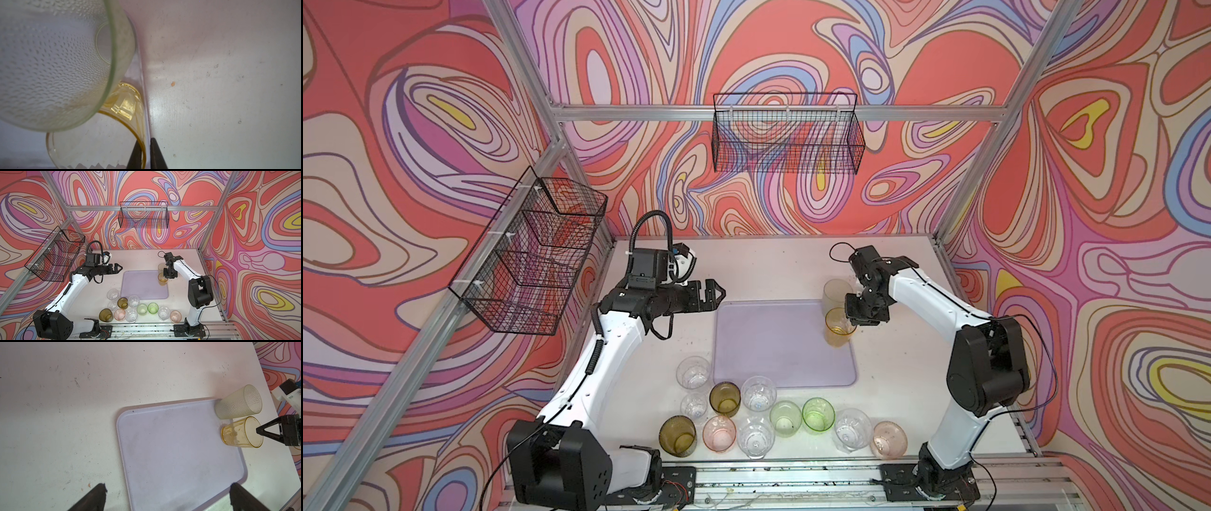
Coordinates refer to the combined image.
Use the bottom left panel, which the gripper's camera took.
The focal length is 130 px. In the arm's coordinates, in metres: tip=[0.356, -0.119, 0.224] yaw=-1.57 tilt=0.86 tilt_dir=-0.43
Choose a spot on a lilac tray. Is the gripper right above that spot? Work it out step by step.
Lilac tray: at (171, 454)
Spot straight below the gripper: (123, 472)
Offset right in the image ~ 0.117 m
Offset up in the image ~ 0.036 m
Image right, in the arm's axes = (cos(yaw), sin(yaw)) = (cos(-1.57), sin(-1.57)) = (0.001, -1.000)
Image up, in the arm's axes = (-sin(yaw), cos(yaw)) = (1.000, 0.001)
Move = offset right * image right + offset up * image up = 0.117 * (0.001, -1.000) + 0.036 * (1.000, 0.001) = (0.036, -0.117) m
Target = tip + move = (0.356, -0.119) + (0.036, -0.117) = (0.392, -0.236) m
Distance to move = sqrt(0.036**2 + (-0.117)**2) = 0.122 m
Lined up (within 0.02 m)? 0.122 >= 0.02, so no
